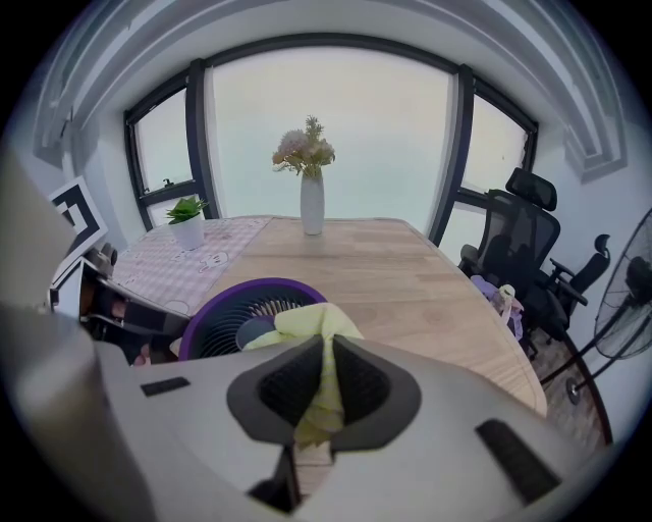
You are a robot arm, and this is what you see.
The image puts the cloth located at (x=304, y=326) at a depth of 13 cm.
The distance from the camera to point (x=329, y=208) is 101 cm.
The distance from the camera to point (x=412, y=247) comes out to 44 cm.
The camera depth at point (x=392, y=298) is 27 cm.
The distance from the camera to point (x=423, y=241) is 48 cm.
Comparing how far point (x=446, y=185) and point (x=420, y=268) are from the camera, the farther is point (x=446, y=185).
